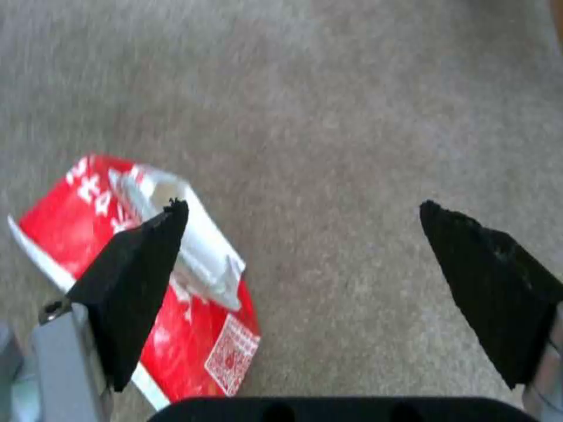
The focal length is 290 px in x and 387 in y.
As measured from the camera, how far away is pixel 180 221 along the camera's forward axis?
0.379 ft

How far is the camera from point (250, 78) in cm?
25.5

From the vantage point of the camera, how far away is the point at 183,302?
180mm

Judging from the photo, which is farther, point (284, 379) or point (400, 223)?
point (400, 223)

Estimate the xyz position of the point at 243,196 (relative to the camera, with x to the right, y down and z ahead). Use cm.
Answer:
(-3.0, -0.9, 22.8)

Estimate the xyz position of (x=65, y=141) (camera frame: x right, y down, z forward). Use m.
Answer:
(-0.155, -0.038, 0.203)

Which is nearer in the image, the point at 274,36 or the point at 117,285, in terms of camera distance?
the point at 117,285

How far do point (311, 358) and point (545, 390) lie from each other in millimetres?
157

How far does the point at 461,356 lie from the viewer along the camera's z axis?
0.25 meters

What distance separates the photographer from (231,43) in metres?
0.26

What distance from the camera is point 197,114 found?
0.769ft

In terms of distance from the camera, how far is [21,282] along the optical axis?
178mm

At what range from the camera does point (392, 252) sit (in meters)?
0.25

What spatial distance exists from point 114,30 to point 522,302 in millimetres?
286

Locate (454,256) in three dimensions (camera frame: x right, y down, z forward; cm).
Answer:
(6.1, 1.2, 10.0)

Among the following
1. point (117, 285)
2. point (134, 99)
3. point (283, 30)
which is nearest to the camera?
point (117, 285)

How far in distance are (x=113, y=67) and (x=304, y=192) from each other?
17.1cm

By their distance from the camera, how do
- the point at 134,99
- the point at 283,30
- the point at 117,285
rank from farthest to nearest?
the point at 283,30, the point at 134,99, the point at 117,285

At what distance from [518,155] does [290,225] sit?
287 mm

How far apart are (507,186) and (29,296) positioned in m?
0.43

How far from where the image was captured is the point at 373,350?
22.7 centimetres

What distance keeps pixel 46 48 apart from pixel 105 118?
6.0 cm

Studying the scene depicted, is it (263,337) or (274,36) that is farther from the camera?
(274,36)
